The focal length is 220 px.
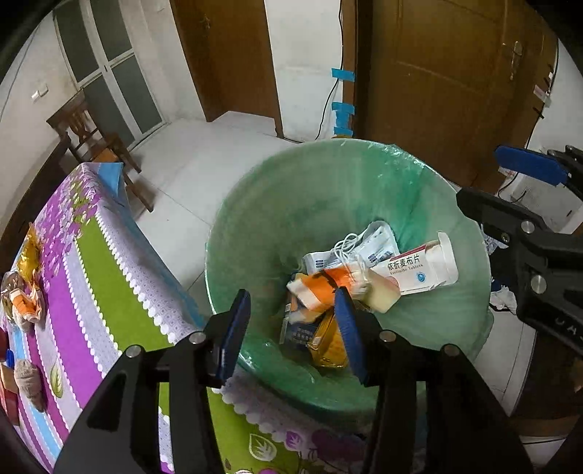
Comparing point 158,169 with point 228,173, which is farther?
point 158,169

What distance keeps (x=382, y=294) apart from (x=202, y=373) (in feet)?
0.736

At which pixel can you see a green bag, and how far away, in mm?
[328, 190], 283 mm

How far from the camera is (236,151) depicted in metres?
1.478

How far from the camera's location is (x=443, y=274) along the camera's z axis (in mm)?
191

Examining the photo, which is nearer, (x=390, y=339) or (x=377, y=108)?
(x=390, y=339)

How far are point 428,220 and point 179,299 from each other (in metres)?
0.261

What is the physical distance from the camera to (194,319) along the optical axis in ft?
0.456

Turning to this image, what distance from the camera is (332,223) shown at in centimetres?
32.0

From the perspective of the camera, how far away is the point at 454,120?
0.854 m

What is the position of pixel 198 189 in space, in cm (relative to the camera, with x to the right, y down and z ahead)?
(-61.3, -33.7, 131.4)

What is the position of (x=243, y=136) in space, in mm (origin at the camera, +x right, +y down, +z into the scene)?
(-397, -818, 1577)

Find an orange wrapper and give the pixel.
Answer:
[321, 287]

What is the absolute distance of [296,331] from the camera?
24.6 cm

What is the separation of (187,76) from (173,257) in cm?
161.8

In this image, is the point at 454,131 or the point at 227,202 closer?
the point at 227,202

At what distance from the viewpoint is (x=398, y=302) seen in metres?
0.247

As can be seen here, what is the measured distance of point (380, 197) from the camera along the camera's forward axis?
0.885 feet

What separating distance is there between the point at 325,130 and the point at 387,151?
116.3 cm

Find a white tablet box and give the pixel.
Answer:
(418,269)
